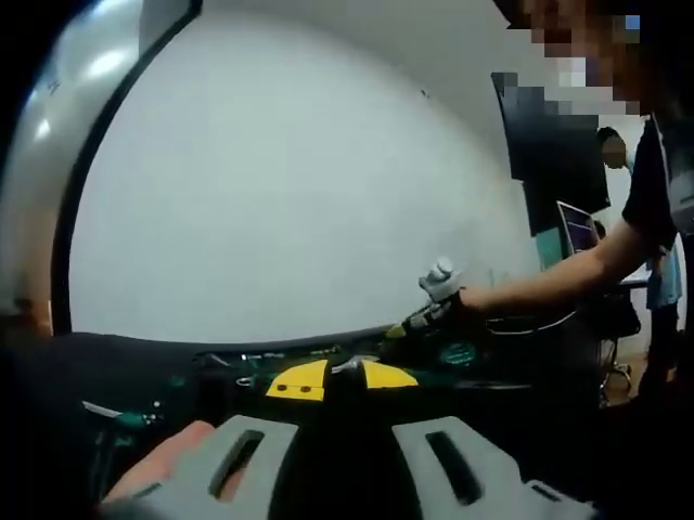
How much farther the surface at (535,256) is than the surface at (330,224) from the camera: 140cm.
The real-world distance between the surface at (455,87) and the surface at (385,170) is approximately 134cm.
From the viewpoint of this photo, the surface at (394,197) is 95cm away.
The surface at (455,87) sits 136cm from the camera.
